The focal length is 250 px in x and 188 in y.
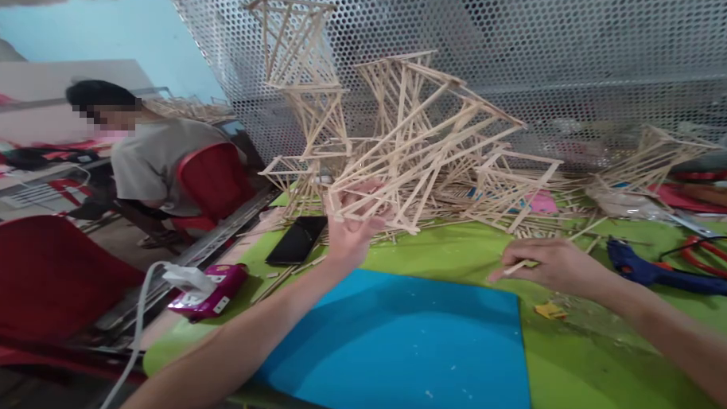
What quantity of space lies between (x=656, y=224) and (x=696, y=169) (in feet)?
1.17

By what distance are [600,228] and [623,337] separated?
0.26m

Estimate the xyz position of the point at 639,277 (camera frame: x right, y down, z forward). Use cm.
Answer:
(38.2, 13.4, 30.0)

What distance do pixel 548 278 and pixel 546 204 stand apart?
1.100 feet

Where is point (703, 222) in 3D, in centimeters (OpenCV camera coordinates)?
(62.2, 4.3, 40.1)

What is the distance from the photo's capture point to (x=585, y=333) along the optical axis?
25.3 cm

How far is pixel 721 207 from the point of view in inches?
16.68

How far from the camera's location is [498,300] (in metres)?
0.31

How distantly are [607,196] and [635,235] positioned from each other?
0.452 feet

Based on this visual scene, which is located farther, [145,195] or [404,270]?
[145,195]

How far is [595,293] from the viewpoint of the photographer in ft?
0.75

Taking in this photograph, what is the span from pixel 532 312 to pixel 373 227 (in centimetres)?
25.8

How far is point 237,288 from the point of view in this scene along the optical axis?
39.1cm

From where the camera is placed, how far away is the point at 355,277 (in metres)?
0.39

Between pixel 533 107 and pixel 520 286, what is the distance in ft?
1.97

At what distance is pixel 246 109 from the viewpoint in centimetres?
66.7

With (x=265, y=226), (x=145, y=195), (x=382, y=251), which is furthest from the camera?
(x=145, y=195)

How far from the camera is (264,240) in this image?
51.6 centimetres

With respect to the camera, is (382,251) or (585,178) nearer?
(382,251)

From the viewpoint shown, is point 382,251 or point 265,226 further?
point 265,226

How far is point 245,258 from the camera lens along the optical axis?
469 millimetres

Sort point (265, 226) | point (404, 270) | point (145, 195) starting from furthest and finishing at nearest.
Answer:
point (145, 195), point (265, 226), point (404, 270)

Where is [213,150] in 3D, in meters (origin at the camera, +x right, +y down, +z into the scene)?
(-0.720, -0.334, 1.337)
